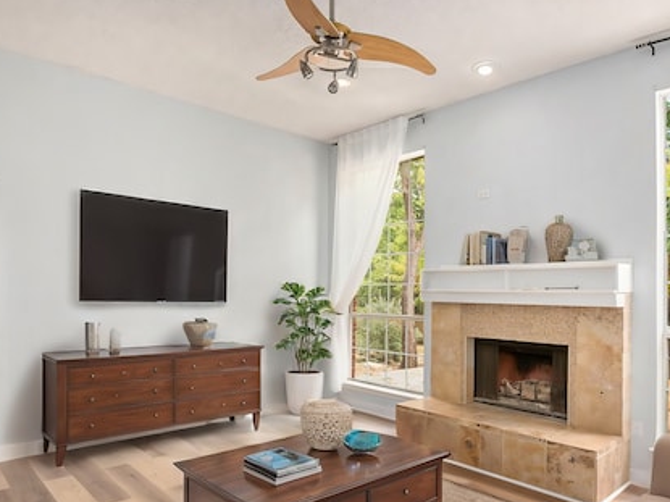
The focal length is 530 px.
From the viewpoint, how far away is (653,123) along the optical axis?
3424mm

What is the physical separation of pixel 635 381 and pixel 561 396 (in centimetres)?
51

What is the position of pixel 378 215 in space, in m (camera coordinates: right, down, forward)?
(0.44, -0.34, 5.28)

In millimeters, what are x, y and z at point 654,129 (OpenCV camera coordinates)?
(2079, -783, 3410)

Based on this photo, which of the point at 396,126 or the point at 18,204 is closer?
the point at 18,204

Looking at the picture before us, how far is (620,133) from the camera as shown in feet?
11.7

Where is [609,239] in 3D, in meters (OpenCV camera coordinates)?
(1.89, -0.08, 3.58)

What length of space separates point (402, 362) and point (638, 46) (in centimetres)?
328

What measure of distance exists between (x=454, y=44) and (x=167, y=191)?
2.72m

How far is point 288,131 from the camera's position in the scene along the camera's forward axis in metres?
5.68

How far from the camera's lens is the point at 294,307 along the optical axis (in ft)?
18.5

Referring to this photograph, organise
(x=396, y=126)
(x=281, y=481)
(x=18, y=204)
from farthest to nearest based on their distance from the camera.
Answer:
(x=396, y=126), (x=18, y=204), (x=281, y=481)

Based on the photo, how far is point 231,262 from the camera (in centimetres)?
523

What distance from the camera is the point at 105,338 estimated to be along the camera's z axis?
442 cm

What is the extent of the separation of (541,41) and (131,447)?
422 centimetres

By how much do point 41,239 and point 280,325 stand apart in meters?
2.31

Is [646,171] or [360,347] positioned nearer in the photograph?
[646,171]

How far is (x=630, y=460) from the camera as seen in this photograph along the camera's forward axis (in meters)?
3.34

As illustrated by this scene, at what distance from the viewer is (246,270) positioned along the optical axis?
533 centimetres

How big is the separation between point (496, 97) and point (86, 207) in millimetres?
3391

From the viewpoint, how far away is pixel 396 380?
5.28m

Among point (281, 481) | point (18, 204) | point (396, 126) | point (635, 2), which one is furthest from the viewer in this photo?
point (396, 126)
